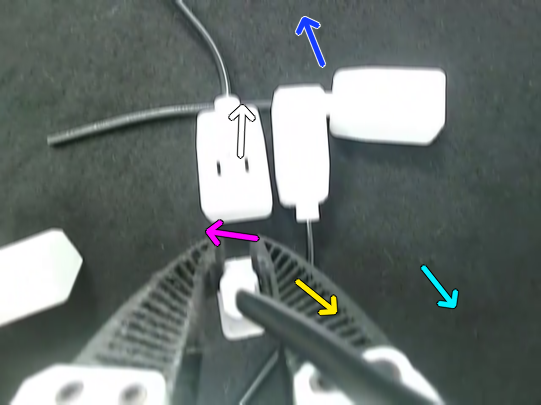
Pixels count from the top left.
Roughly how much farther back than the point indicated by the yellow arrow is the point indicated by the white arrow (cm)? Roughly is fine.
8 cm.
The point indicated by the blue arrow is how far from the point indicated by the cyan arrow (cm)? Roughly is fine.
16 cm.
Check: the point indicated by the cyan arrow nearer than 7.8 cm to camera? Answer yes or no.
No.
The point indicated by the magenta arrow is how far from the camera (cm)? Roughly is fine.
18 cm.
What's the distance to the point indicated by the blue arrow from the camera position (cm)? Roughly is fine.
20 cm.
